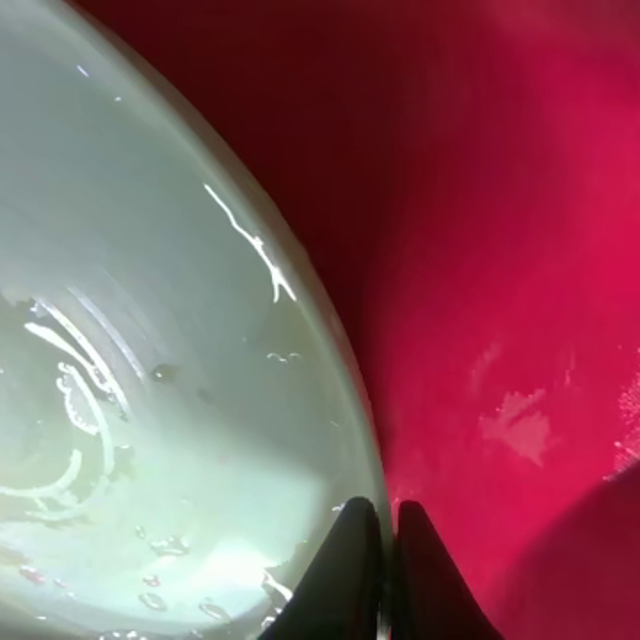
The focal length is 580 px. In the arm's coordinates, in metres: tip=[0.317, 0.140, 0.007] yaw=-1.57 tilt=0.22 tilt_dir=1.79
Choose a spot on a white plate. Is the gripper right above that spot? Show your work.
White plate: pixel (96, 447)
Where the gripper would land: (398, 470)
Gap right in the picture ~ -0.061 m
Gap up in the picture ~ -0.002 m
Picture right, in the arm's axes = (cos(yaw), sin(yaw)) = (cos(-1.57), sin(-1.57)) = (0.001, -1.000)
Picture up, in the arm's axes = (-sin(yaw), cos(yaw)) = (1.000, 0.001)
Move = gap right * picture right + gap up * picture up = -0.061 * (0.001, -1.000) + (-0.002) * (1.000, 0.001) = (-0.002, 0.061) m
New position = tip + move = (0.317, 0.140) + (-0.002, 0.061) = (0.315, 0.201) m
Length of the move = sqrt((-0.002)**2 + 0.061**2) = 0.061 m
Lined up (within 0.02 m)? 0.061 >= 0.02, so no
